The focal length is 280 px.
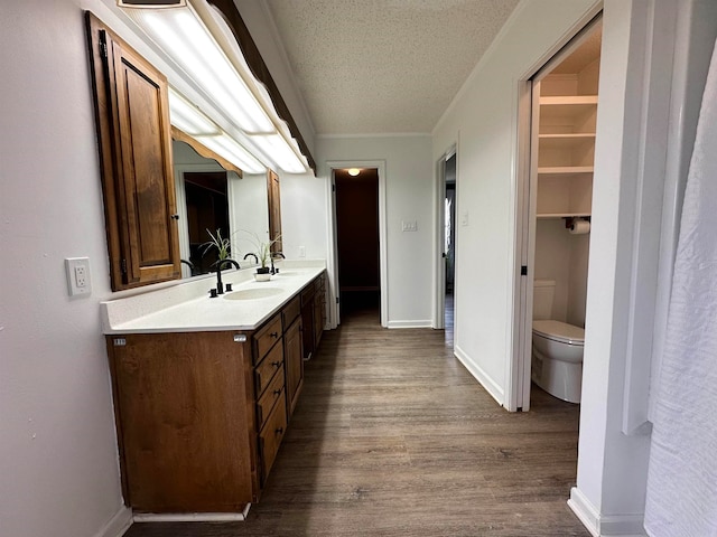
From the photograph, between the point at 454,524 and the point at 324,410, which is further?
the point at 324,410

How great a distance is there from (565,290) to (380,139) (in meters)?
2.55

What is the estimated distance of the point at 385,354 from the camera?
2926 millimetres

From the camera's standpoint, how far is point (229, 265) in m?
2.26

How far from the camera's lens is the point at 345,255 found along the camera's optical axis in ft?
21.4

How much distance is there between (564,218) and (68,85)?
2.98 m

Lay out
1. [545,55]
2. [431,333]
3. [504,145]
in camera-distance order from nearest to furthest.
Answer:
[545,55]
[504,145]
[431,333]

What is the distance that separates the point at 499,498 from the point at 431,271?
2.54 meters

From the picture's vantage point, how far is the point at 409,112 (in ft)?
9.57

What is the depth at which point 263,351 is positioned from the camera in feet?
4.26

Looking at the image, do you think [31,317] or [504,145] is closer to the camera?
[31,317]

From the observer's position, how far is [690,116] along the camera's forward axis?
0.89 m

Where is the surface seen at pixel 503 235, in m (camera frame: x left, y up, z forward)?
(-0.96, 0.22, 1.87)

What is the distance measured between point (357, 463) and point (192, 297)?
132 centimetres

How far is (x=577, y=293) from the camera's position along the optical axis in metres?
2.36

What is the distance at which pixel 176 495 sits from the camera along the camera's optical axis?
46.8 inches

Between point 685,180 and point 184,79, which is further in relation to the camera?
point 184,79

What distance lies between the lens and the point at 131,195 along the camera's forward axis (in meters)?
1.20

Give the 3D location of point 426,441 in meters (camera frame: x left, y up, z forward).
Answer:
(-0.39, -1.01, 1.65)

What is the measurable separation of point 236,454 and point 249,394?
266 millimetres

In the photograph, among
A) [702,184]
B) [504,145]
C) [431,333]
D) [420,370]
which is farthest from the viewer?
[431,333]

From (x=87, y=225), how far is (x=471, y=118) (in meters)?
2.58

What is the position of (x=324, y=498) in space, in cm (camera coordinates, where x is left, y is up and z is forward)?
(16, -105, 130)
